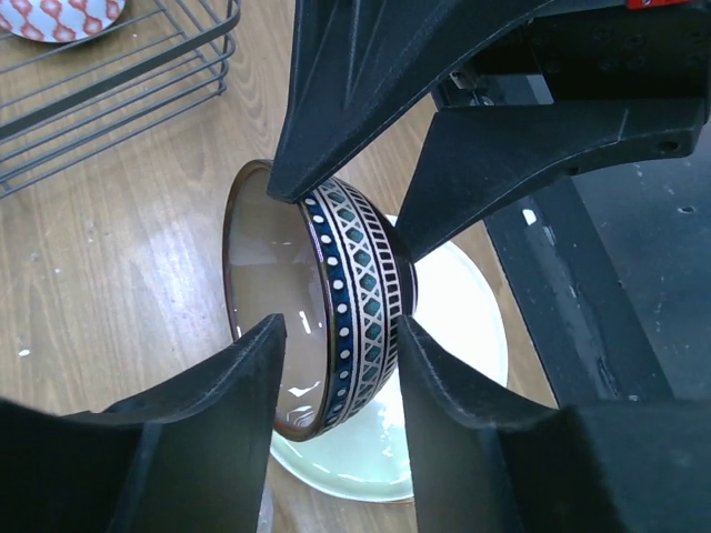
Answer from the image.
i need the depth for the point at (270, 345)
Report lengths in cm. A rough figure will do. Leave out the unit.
13
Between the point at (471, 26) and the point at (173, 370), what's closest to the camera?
point at (471, 26)
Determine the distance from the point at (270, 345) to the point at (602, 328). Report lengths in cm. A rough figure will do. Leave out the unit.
41
